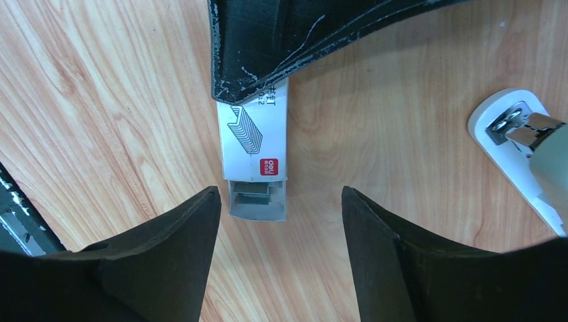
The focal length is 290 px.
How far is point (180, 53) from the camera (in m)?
0.130
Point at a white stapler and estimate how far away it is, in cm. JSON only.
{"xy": [512, 141], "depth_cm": 12.5}
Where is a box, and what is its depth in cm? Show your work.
Pixel: (253, 141)
Endpoints: (221, 149), (285, 150)
Apparent size = √((285 - 221)² + (150 - 149)²) = 64 px
Real size ≈ 2.9 cm
Distance from the camera = focal length × real size / apparent size = 290 × 2.9 / 64 = 13.1 cm
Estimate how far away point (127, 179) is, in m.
0.158
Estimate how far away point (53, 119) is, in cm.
14.4
